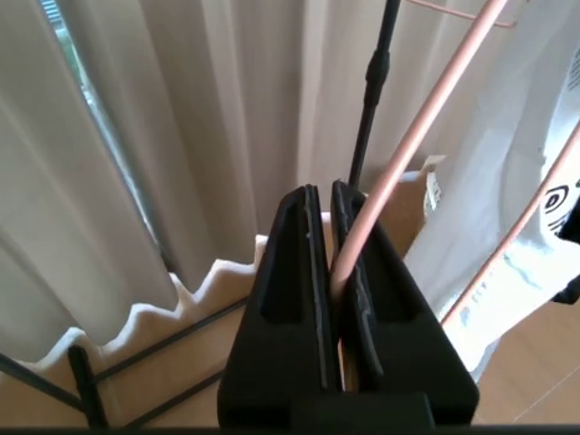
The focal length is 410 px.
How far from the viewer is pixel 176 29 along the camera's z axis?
703mm

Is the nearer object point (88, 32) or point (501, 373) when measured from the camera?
point (88, 32)

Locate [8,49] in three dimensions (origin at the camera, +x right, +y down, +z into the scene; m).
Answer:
(-0.417, -0.249, 0.591)

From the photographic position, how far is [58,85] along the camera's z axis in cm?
65.6

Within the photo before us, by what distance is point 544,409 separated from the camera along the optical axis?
43.84 inches

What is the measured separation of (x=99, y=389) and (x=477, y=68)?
143.5 cm

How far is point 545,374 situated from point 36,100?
1444mm

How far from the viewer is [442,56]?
1063 millimetres

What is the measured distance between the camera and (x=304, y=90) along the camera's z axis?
2.994 feet

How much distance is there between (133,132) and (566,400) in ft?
4.378

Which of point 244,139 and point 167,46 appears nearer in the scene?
point 167,46

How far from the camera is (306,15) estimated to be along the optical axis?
772mm

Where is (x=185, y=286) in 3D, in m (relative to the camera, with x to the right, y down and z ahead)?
(-0.315, 0.208, 1.213)

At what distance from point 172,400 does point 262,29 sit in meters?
0.961

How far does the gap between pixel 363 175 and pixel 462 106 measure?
1.319 ft

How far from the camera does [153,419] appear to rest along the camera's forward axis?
106.2 centimetres

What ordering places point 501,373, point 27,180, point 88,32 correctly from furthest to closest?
point 501,373
point 27,180
point 88,32

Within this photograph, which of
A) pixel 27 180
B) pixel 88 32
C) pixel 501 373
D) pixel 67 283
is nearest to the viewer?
pixel 88 32

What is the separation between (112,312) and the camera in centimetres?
116.8

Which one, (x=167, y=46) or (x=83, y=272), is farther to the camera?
(x=83, y=272)

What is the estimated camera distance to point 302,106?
0.944 m

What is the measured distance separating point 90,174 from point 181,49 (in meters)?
0.315

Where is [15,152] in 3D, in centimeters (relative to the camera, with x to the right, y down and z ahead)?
(-49.8, -11.8, 72.5)
